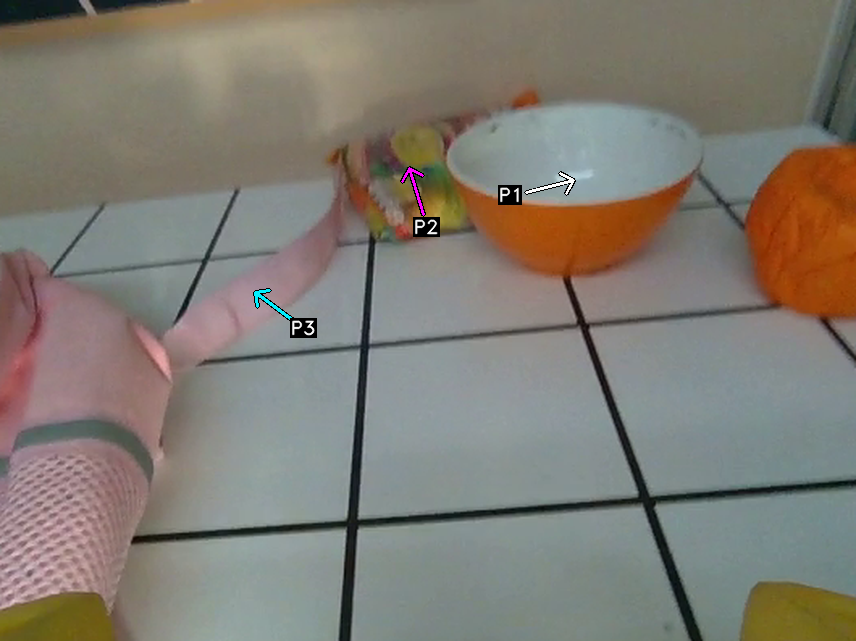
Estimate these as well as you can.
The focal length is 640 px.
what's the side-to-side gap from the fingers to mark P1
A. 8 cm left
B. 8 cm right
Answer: B.
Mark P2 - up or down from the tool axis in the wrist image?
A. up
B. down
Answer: A.
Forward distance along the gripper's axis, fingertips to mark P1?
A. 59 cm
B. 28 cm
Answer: B.
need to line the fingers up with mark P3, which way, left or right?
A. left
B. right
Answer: A.
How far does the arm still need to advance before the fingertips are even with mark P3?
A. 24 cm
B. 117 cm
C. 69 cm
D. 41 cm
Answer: A.
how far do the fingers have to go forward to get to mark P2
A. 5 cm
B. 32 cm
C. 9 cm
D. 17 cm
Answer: B.
